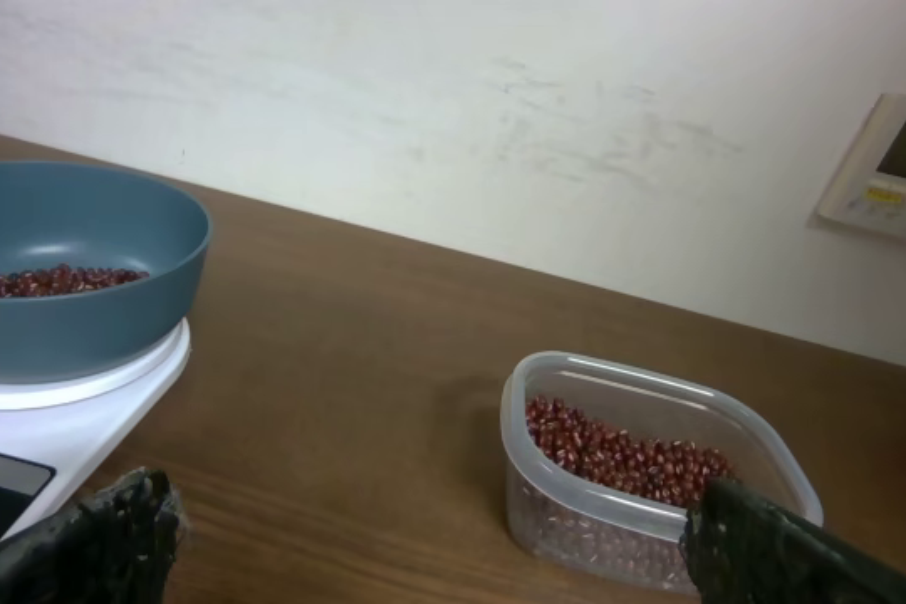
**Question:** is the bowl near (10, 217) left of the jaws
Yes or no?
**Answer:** Yes

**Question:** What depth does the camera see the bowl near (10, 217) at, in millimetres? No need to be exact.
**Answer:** 341 mm from the camera.

